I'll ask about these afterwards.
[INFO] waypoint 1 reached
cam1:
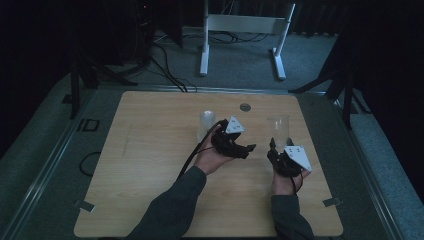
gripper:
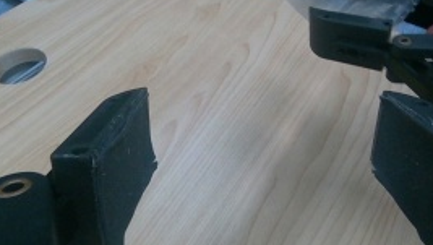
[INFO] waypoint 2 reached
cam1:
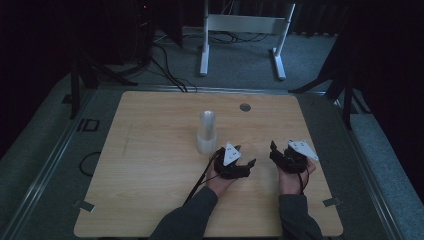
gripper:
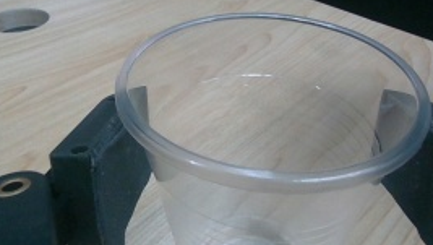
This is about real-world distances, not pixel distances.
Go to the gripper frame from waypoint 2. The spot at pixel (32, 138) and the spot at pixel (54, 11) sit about 0.17 metres from each other.
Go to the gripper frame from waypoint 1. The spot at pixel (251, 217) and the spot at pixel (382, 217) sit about 0.09 metres from each other.
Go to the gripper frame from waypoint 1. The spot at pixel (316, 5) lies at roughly 0.16 metres from the camera.
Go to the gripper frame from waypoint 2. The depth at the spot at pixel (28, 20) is 0.33 metres.
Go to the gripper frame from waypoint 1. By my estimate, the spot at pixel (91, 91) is 0.31 metres from the camera.
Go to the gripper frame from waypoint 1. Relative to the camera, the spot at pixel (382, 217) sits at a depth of 0.24 metres.
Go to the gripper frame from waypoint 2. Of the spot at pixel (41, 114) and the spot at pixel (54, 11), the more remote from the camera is the spot at pixel (54, 11).
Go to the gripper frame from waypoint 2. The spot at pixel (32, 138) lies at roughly 0.20 metres from the camera.
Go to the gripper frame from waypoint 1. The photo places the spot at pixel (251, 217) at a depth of 0.24 metres.
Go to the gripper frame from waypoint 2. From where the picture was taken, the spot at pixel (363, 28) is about 0.33 metres away.
